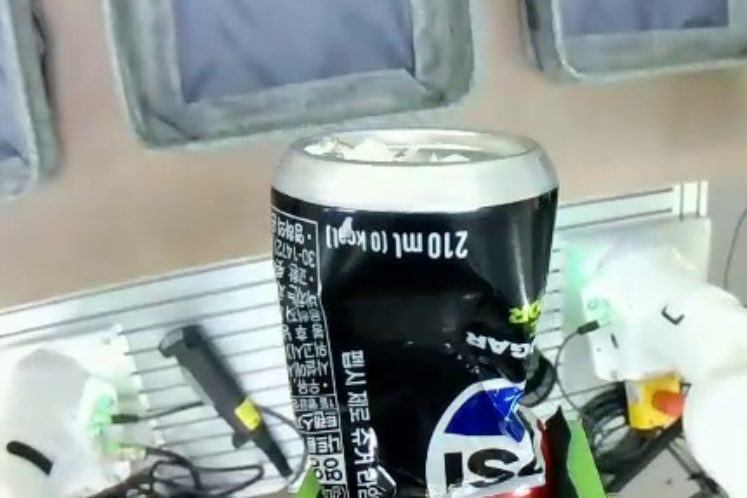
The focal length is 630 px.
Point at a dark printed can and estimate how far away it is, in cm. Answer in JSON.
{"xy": [416, 233], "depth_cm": 9.6}
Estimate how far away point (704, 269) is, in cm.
85.3
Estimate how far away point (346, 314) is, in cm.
10.4
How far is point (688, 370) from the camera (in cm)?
67.4
